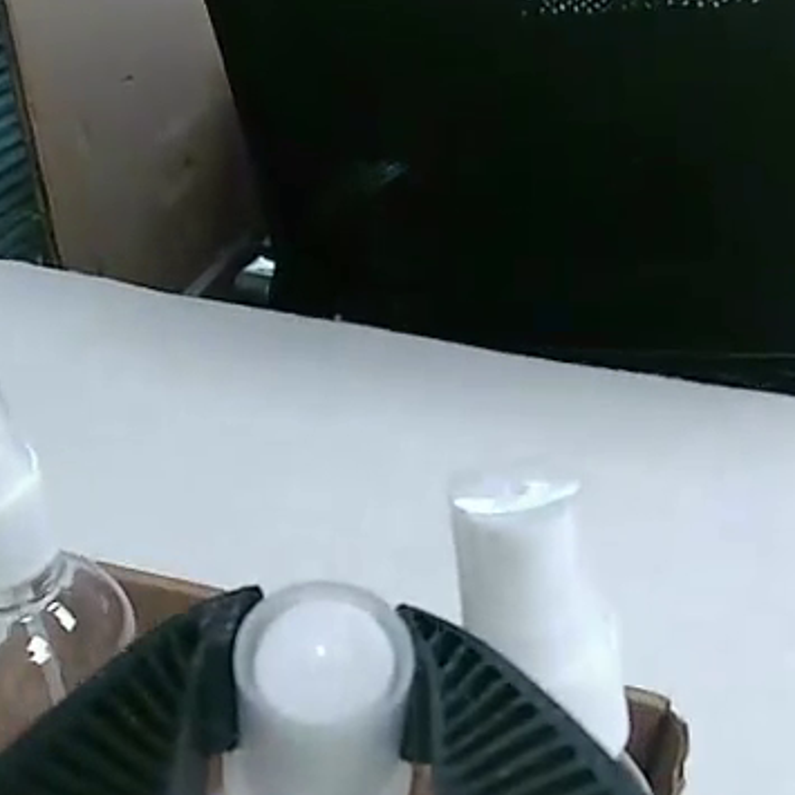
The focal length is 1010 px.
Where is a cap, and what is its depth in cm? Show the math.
Location: (310, 693)
Opposite edges: (239, 740), (398, 754)
Apparent span = √((398 - 239)² + (754 - 740)²) = 160 px
Actual span ≈ 2.0 cm
Depth = focal length · actual span / apparent span = 1010 · 2.0 / 160 = 12.6 cm
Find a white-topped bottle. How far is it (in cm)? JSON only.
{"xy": [534, 603], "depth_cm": 13.0}
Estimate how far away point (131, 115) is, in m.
1.137
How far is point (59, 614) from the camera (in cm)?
19.0
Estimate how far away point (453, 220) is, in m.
0.514
